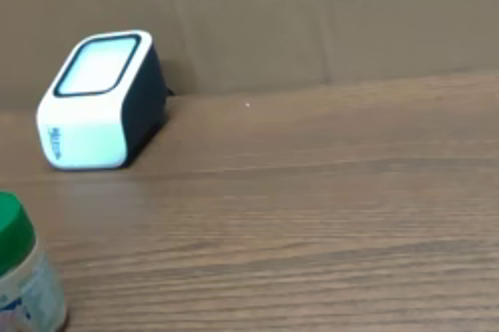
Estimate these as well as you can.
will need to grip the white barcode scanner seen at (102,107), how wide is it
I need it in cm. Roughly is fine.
12 cm

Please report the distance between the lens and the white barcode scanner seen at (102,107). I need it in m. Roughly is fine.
0.56 m

